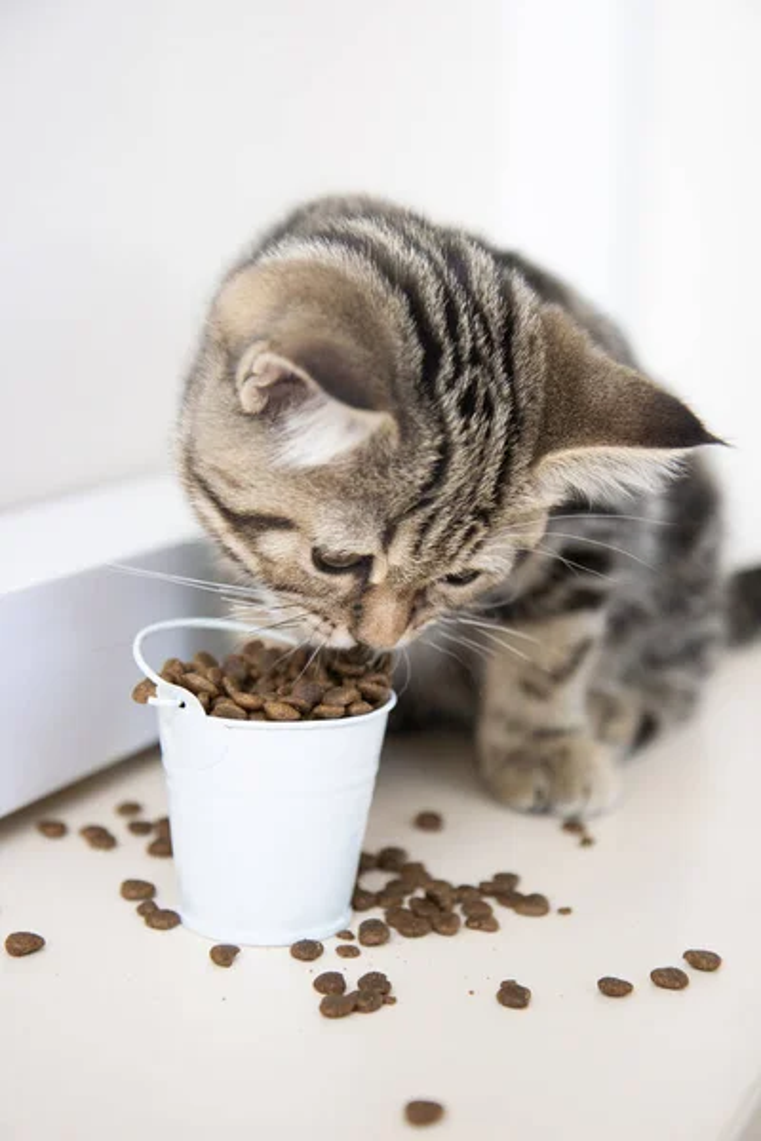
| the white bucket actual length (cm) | 8.3 |
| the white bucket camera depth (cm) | 49.5 |
